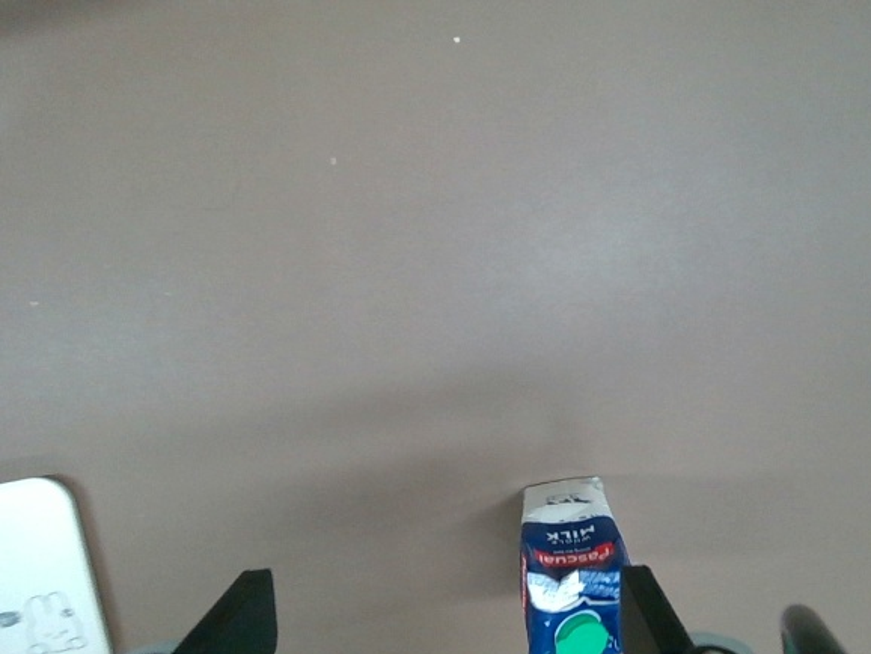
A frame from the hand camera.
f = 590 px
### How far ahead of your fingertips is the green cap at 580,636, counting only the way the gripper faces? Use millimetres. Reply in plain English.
Counting only the direction the gripper points, the green cap at 580,636 is ahead of the jaw tips by 200 millimetres.

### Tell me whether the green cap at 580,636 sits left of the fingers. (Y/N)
N

